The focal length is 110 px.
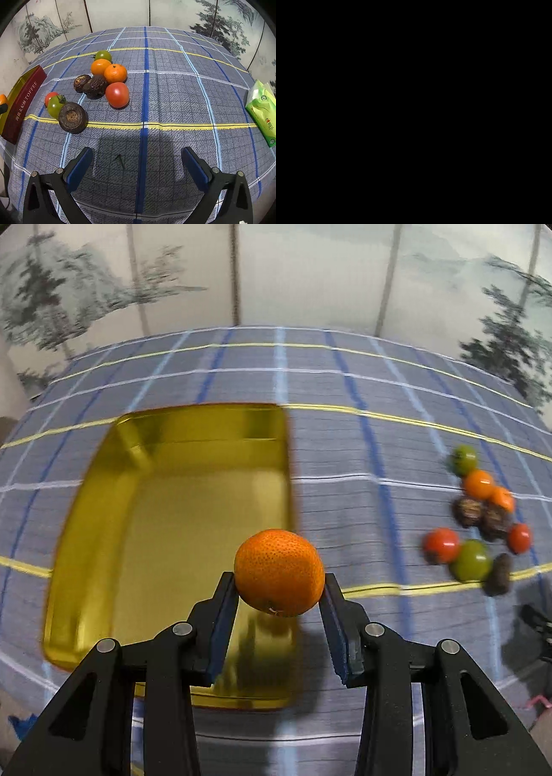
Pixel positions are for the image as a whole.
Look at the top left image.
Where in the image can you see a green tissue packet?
(262, 110)

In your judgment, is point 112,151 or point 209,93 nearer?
point 112,151

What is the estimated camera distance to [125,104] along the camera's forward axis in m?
0.135

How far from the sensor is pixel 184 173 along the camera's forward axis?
0.098m

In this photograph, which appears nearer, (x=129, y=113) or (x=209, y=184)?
(x=209, y=184)

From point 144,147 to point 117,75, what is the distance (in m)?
0.110

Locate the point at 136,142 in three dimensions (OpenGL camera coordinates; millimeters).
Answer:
(0, -30, -120)

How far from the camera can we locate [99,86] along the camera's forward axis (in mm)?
139

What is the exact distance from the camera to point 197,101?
5.72 inches

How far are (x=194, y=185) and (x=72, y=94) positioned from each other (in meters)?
0.234

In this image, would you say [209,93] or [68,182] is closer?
[68,182]

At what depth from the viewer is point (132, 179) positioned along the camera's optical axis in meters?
0.100

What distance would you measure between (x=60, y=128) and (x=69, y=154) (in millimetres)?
48

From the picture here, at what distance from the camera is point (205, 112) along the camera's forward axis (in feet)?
0.446

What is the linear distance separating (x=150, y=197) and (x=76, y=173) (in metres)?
0.077

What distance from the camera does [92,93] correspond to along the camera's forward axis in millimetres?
140

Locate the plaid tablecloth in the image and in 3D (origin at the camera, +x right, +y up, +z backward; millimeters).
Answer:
(164, 89), at (42, 43, -159)

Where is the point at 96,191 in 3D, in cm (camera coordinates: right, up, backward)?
(-4.5, -8.4, -9.2)

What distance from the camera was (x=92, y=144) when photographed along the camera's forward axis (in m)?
0.121
